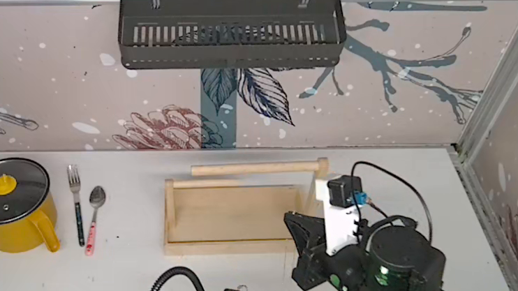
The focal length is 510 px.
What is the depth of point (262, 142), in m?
1.265
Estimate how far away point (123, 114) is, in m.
1.203
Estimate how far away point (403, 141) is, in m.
1.263
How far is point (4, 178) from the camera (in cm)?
98.2
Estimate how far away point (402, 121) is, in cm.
121.8
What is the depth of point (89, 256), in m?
1.046
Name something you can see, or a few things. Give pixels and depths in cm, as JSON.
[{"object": "fork with green handle", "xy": [72, 171], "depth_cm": 117.8}, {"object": "spoon with pink handle", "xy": [98, 195], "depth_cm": 113.0}, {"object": "yellow pot with glass lid", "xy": [13, 204], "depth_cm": 97.6}]
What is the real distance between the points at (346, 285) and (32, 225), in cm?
61.4
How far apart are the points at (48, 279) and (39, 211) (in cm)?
14.1
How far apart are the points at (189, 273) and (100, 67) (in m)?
0.626
